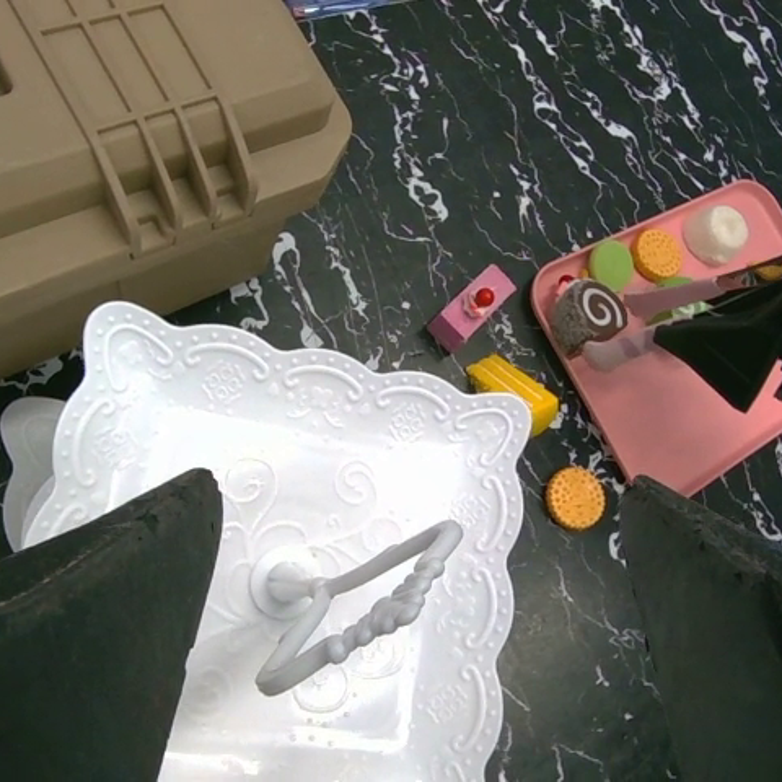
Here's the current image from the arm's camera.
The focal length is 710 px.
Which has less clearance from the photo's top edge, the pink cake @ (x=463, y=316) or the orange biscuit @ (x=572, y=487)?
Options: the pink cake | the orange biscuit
the pink cake
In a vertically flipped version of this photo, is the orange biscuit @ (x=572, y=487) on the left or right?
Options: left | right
right
